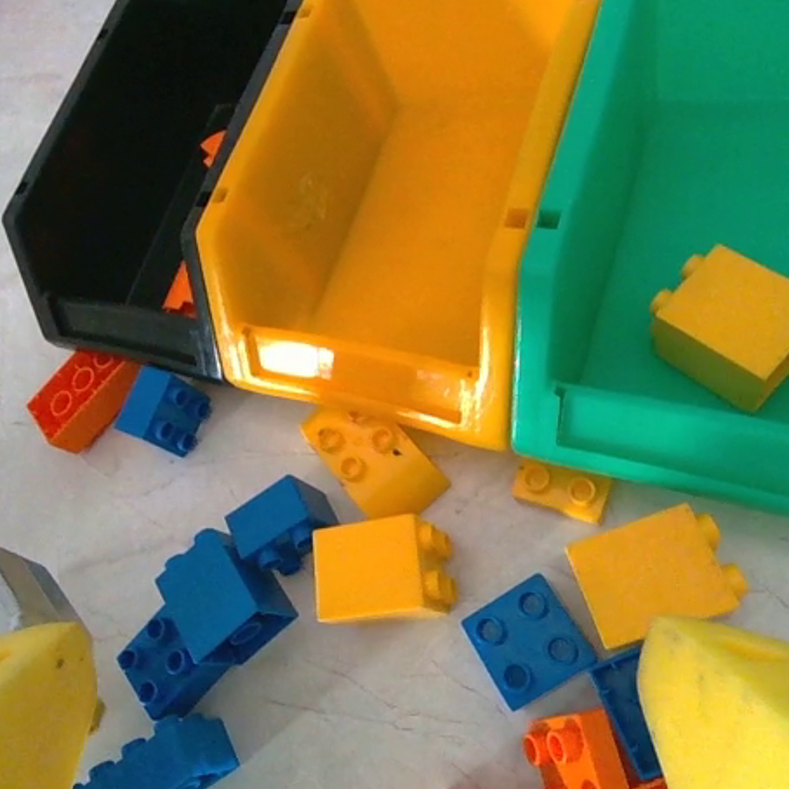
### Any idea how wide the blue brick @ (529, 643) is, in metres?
0.031 m, roughly.

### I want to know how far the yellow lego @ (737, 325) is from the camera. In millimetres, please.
Its depth is about 208 mm.

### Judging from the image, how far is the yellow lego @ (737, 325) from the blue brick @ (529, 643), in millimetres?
I get 118 mm.

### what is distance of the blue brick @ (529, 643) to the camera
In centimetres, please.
The camera is 21.5 cm from the blue brick @ (529, 643).

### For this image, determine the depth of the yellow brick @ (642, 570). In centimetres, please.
That's 19.9 cm.

